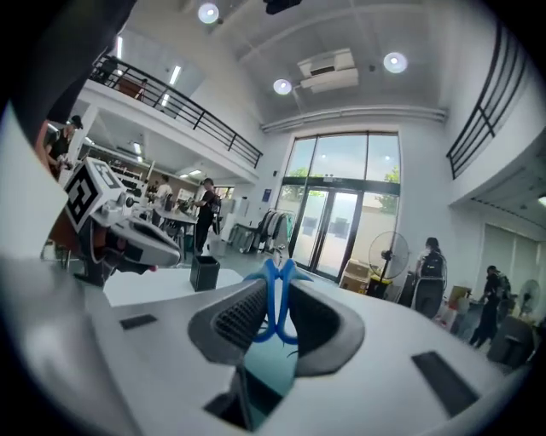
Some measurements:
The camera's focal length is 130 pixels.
### Where along the depth axis is the point at (x=326, y=152), counting from the camera in metres?
4.02

### Where along the depth axis is the point at (x=358, y=199), counting from the camera in metres?
3.18

### Where along the depth axis is the point at (x=304, y=200), counting from the camera in metres?
4.13

### Where along the depth axis is the point at (x=219, y=272), counting from the camera in metres?
0.64

### Where along the depth axis is the point at (x=234, y=116), counting from the camera in metres?
3.84

### Where along the depth axis is the point at (x=342, y=159), counting from the camera in metres?
3.65

### What's the camera's distance to the point at (x=256, y=215) in metres?
4.80

